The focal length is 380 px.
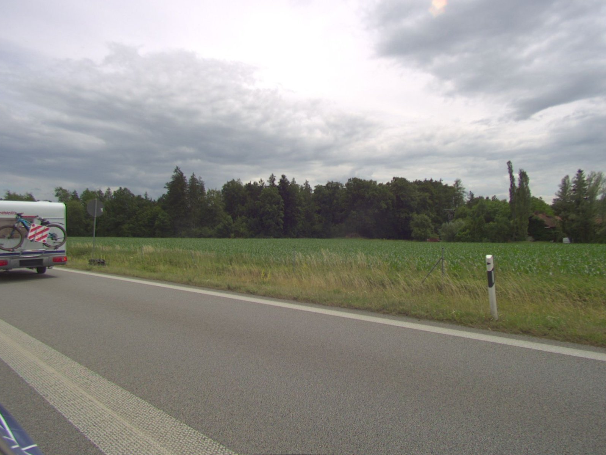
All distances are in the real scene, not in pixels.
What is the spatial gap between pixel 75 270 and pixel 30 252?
1.50 m

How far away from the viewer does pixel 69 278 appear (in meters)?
12.7

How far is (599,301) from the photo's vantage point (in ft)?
29.1

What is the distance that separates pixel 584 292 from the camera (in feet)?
31.1

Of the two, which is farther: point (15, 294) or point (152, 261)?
point (152, 261)

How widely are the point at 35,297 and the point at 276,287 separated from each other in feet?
22.9

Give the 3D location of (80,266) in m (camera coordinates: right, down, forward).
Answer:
(-6.62, 1.12, 11.13)

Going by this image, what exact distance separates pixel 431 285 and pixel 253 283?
5.99 meters

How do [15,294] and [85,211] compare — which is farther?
[85,211]

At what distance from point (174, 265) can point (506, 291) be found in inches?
650

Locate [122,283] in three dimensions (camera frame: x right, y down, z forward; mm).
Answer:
(-5274, 1598, 10990)

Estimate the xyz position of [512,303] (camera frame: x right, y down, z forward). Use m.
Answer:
(5.17, 1.82, 9.40)

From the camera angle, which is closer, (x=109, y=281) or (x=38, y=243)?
(x=38, y=243)

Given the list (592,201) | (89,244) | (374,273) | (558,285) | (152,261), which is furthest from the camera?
(592,201)

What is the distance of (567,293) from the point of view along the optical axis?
9413mm

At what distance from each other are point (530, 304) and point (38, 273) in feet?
40.5

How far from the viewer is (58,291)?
9.75 metres

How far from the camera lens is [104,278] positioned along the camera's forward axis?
40.9ft

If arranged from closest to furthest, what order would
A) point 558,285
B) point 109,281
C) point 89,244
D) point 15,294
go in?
point 15,294 → point 558,285 → point 89,244 → point 109,281

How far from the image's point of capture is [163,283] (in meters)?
10.8

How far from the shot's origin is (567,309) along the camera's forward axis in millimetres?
8236

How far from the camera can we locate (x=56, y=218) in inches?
424

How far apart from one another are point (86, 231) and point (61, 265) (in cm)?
116
